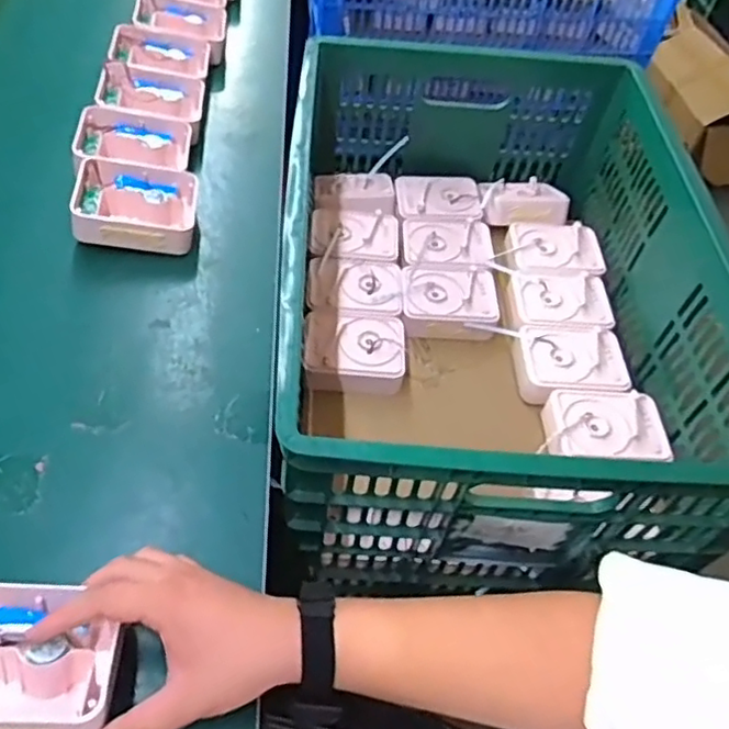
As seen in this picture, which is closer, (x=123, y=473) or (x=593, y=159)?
(x=123, y=473)

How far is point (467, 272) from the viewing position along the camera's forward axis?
0.924 meters

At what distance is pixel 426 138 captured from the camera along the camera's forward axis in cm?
104.4

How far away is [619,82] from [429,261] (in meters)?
0.356

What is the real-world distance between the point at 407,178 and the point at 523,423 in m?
0.426

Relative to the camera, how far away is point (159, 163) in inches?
30.95

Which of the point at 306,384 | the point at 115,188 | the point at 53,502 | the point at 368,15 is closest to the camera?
the point at 53,502

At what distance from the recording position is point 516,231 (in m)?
0.979

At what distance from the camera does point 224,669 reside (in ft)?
1.457

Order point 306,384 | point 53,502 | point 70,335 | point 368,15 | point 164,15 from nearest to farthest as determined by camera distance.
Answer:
point 53,502
point 70,335
point 306,384
point 164,15
point 368,15

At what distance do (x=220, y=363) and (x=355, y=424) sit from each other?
21.3 cm

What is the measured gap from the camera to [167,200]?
741 mm

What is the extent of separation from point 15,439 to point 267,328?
0.839 feet

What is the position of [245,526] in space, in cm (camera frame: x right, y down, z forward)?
(-10.0, 13.5, 56.7)

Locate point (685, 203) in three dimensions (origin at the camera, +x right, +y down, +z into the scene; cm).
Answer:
(36.4, -18.4, 79.9)

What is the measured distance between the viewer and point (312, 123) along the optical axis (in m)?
0.976

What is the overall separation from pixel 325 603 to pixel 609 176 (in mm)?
781

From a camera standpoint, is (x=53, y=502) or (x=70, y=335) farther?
(x=70, y=335)

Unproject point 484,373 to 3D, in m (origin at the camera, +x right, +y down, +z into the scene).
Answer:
(0.149, 0.011, 0.869)

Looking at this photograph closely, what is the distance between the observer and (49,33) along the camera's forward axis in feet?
3.122

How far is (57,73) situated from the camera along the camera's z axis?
87.5 centimetres

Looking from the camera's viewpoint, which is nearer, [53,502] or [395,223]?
[53,502]

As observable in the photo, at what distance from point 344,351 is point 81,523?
0.378 metres
